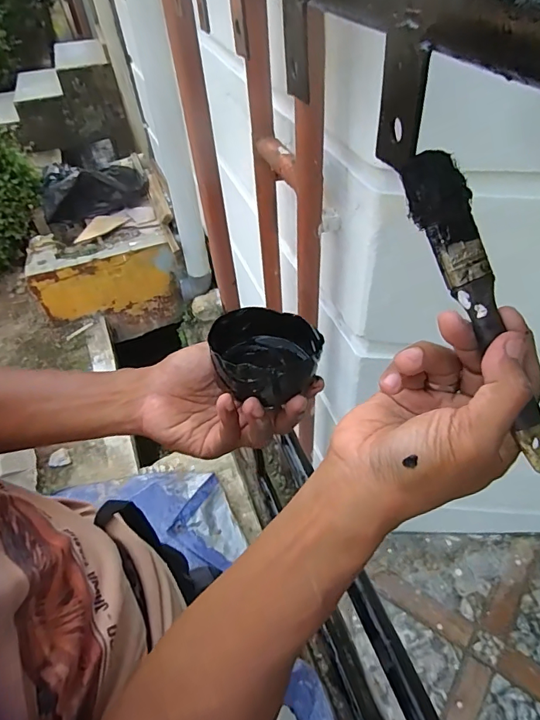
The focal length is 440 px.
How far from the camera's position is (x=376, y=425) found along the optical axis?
24.4 centimetres

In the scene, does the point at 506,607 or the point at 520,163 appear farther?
the point at 506,607

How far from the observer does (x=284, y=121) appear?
2.564 ft

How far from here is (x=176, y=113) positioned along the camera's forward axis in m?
2.094

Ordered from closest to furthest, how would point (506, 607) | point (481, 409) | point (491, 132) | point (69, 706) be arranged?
point (481, 409) < point (69, 706) < point (491, 132) < point (506, 607)

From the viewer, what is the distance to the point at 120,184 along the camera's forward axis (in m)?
2.237

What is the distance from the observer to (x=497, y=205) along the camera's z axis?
0.561m

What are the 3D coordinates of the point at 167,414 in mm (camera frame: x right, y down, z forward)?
(-79, 43, 349)

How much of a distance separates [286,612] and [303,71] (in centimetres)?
34.1

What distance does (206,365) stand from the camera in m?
0.358

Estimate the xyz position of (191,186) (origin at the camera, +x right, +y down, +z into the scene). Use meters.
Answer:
(-0.391, -0.870, 2.219)

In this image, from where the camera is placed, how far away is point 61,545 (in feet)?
1.146

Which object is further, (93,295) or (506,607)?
(93,295)

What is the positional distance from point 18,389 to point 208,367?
0.499ft

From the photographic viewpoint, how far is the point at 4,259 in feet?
7.495

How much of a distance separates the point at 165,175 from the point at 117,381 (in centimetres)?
218.3

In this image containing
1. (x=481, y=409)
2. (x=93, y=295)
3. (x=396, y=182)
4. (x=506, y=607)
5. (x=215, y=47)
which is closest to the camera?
(x=481, y=409)

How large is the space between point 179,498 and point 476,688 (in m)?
0.967

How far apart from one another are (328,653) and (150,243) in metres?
1.727

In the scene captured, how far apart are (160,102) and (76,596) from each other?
2.247 metres

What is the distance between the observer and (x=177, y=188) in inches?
89.61

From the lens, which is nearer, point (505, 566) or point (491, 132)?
point (491, 132)

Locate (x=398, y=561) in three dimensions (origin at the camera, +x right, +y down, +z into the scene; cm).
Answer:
(37.2, 58.0, 125.0)
